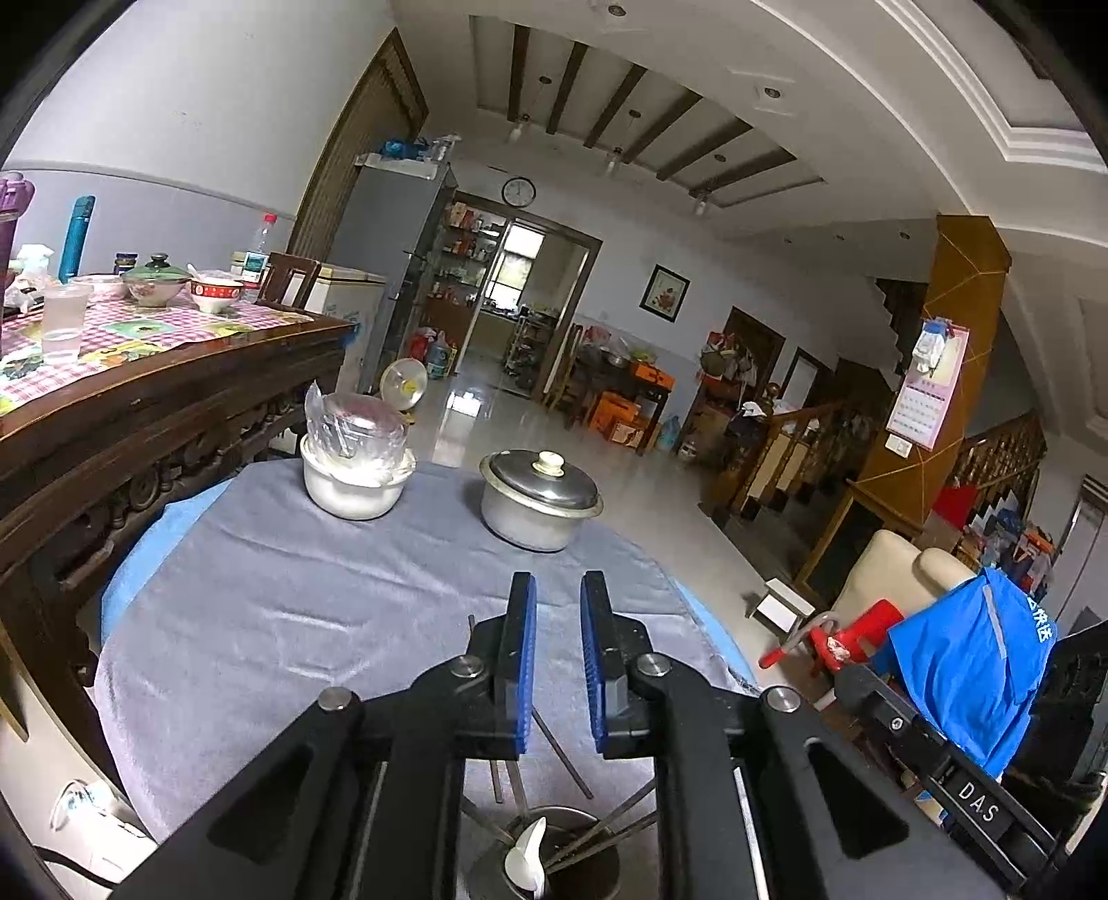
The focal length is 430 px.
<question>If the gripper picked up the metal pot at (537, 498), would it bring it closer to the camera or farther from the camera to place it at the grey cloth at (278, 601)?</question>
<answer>closer</answer>
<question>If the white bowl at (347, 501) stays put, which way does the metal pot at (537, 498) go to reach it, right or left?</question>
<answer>left</answer>
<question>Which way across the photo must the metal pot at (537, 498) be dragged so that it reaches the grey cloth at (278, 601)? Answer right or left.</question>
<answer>left</answer>
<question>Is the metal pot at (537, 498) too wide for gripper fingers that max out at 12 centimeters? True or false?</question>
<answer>true</answer>
